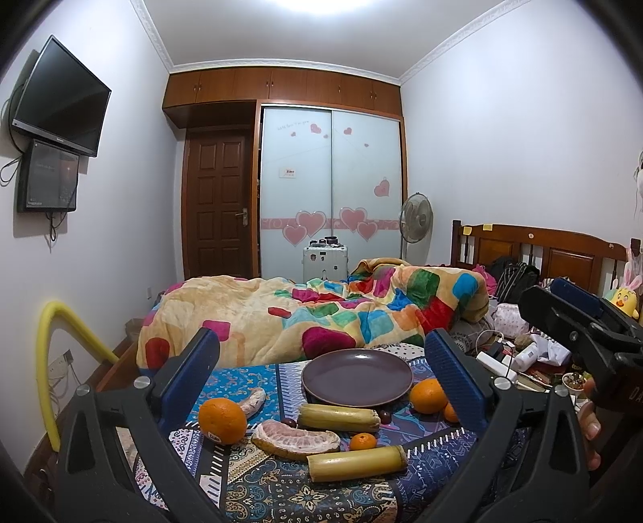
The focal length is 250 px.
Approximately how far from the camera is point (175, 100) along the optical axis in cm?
176.4

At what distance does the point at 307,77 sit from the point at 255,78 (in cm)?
53.0

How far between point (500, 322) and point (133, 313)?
2358 mm

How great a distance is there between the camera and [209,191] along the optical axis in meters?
2.59

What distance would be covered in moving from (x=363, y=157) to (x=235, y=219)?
156.8 centimetres

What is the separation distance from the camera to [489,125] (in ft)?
4.08

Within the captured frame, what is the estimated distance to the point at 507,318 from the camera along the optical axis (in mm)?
840

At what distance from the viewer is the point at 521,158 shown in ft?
3.46

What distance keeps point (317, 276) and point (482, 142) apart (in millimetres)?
1670

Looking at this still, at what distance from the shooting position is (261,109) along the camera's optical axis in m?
2.02

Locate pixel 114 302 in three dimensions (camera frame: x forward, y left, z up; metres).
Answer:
(1.219, 1.418, -0.296)

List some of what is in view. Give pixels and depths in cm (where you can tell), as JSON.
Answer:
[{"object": "colourful blanket", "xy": [322, 310], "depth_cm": 90.0}, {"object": "empty purple plate", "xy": [357, 376], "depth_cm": 41.4}, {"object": "yellow foam tube", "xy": [43, 362]}]

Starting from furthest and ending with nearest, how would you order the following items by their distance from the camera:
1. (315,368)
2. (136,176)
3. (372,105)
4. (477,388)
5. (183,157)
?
1. (183,157)
2. (372,105)
3. (136,176)
4. (315,368)
5. (477,388)

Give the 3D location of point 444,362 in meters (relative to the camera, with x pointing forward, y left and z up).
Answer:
(0.091, -0.053, -0.044)

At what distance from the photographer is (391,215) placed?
2457 millimetres

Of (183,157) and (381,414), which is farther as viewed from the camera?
(183,157)

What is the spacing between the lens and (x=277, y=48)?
5.589 ft

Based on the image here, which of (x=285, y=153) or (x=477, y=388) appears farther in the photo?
(x=285, y=153)
